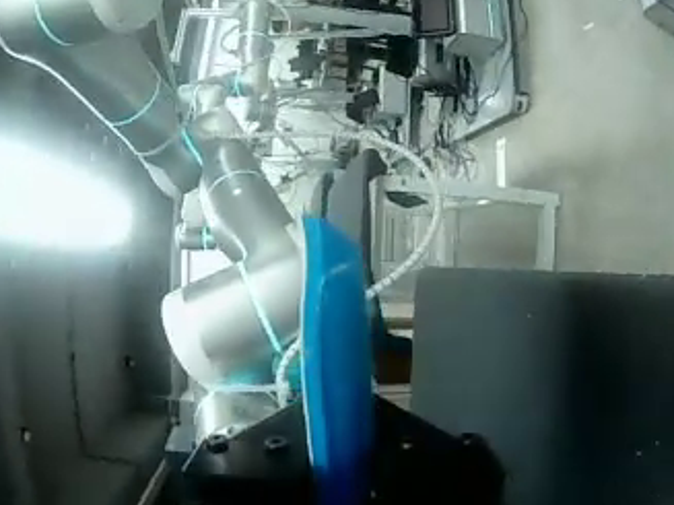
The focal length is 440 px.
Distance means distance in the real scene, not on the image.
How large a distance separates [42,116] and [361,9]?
238.2 cm

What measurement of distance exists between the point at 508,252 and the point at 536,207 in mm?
320

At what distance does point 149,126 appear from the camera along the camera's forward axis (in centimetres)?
51.8

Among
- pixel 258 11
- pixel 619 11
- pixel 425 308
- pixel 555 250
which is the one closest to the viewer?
pixel 425 308

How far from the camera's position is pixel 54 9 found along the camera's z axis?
285mm

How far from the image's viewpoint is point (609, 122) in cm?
110.1

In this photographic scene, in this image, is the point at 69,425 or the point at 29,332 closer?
the point at 29,332

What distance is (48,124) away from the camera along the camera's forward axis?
8.738 feet

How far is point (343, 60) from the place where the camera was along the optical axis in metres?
3.410

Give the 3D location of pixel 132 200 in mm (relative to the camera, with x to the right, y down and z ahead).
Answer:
(-2383, -583, 4675)

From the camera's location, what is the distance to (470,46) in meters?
1.658

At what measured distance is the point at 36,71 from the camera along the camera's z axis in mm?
2291

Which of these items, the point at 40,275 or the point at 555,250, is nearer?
the point at 555,250

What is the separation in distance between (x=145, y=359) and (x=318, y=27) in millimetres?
4692

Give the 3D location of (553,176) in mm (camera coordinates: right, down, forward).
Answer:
(783, -273, 1427)

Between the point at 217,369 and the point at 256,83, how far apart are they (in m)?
1.486

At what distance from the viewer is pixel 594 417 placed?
0.270 metres

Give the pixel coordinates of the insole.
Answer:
[334, 425]
